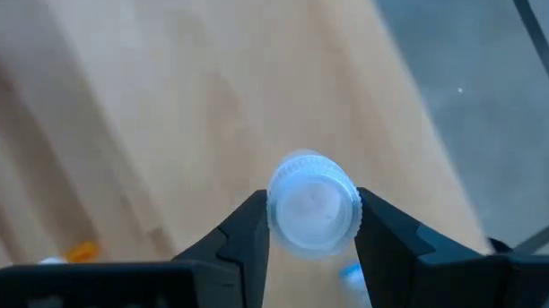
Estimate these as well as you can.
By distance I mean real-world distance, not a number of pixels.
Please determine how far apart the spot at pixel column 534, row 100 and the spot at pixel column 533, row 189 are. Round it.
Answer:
0.4 m
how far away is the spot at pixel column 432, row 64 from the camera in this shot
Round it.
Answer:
1.3 m, roughly.
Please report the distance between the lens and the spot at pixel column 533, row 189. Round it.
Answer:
1.3 m.
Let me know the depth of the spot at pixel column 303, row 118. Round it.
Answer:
About 0.2 m.
